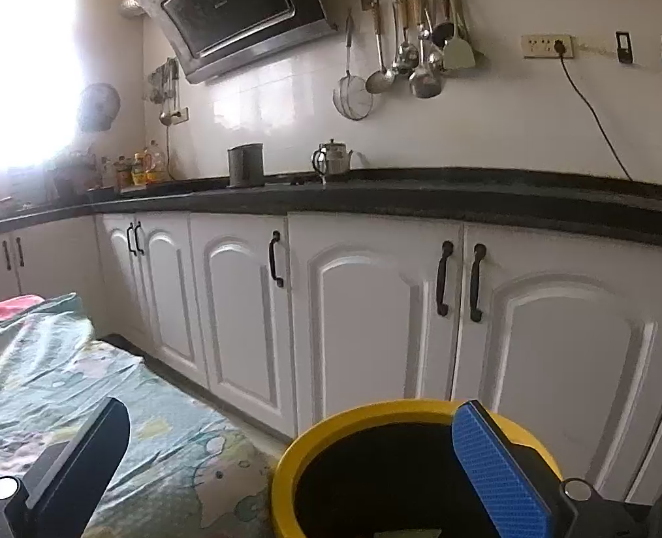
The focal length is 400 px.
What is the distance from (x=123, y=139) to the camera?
2107 mm

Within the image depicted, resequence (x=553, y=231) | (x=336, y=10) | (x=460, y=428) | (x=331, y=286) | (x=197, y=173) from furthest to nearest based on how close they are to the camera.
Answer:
(x=197, y=173)
(x=336, y=10)
(x=331, y=286)
(x=553, y=231)
(x=460, y=428)

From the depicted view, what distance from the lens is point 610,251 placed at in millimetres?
473

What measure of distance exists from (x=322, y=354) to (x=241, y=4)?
4.438 ft

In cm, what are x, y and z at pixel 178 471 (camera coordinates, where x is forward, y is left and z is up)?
(26.5, 11.6, -15.6)

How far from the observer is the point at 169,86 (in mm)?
1993

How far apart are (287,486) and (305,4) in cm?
143.8

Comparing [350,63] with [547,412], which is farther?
[350,63]

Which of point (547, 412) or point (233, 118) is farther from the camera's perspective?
point (233, 118)

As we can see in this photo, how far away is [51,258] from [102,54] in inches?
55.34

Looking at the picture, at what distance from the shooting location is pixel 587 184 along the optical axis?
2.949ft

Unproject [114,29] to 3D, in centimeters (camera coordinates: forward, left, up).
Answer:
(195.9, 133.1, 157.5)

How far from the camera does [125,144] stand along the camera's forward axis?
2.118 metres

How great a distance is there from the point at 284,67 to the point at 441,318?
4.141 ft

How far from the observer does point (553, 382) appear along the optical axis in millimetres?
561

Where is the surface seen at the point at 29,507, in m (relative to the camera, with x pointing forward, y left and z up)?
(0.054, 0.061, -0.049)

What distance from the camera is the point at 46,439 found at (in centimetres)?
27.9

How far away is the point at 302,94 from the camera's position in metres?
1.453

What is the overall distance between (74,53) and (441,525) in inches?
107.28

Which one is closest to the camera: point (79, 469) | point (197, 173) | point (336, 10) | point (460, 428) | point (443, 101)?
point (79, 469)

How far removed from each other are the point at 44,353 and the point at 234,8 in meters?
1.484

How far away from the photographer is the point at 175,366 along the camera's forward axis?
1.379 metres

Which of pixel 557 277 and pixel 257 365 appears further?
pixel 257 365
